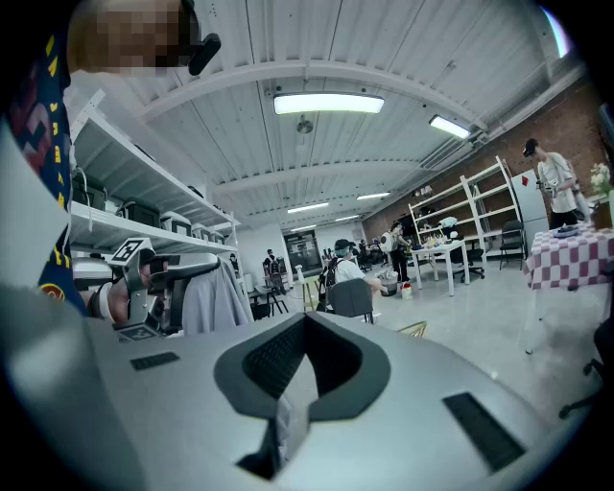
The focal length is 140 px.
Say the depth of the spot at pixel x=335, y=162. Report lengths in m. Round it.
3.0 m.
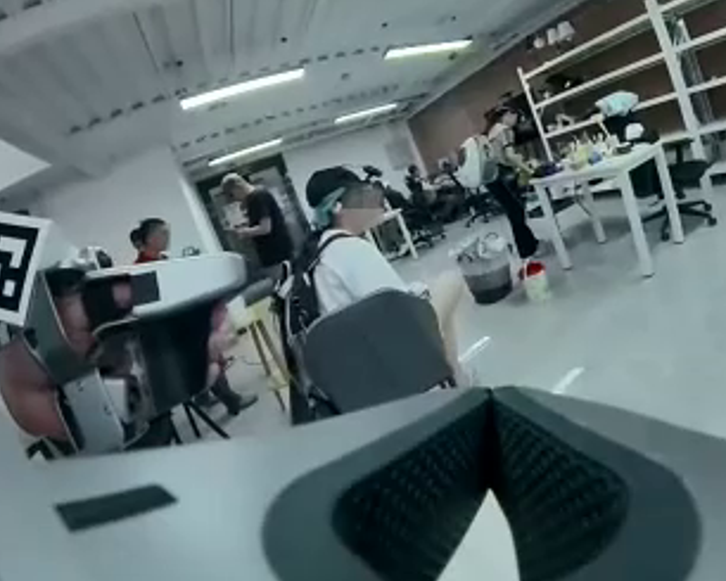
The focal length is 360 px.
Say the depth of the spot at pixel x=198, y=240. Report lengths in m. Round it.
5.1 m.
